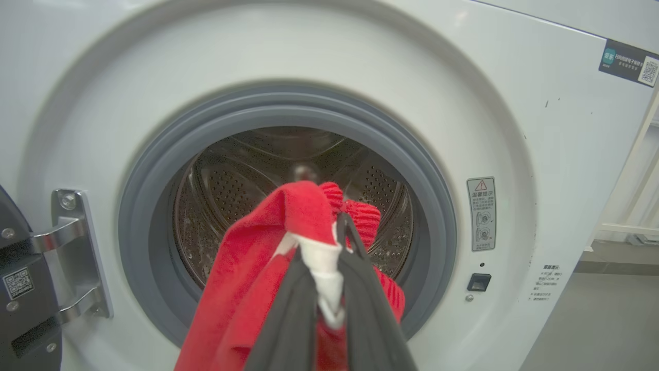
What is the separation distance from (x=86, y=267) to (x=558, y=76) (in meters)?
0.44

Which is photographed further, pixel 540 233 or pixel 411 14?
pixel 540 233

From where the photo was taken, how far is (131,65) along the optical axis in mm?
172

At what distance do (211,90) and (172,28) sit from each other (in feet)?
0.15

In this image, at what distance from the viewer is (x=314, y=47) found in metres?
0.18

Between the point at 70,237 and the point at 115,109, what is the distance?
0.12m

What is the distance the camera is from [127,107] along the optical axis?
182mm

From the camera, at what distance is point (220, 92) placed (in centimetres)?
18.5

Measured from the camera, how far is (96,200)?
0.20 m

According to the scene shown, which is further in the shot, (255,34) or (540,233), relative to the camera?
(540,233)

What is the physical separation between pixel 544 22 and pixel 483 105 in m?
0.07

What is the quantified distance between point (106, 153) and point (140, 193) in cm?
4.0

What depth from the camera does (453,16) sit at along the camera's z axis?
0.17 metres

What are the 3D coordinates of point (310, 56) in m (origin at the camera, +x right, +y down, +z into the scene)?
(-0.015, -0.090, 0.179)

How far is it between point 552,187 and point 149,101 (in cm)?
34.3

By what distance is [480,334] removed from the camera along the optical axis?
0.29 m

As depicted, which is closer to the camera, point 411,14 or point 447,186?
point 411,14

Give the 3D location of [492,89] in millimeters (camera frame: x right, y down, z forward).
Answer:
(124, -71, 188)

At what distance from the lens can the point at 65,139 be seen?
0.19 m

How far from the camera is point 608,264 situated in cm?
109.5

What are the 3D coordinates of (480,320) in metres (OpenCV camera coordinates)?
(0.174, 0.162, 0.288)
